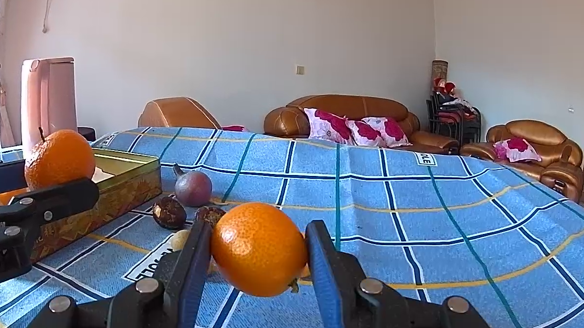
> Stretching a string straight from the camera to each, which of the purple fruit at column 194, row 185 or the small orange fruit at column 259, row 249 needs more string?
the purple fruit
> If someone said the purple fruit at column 194, row 185 is farther from the camera than the small orange fruit at column 259, row 249, would they be right or wrong?
right
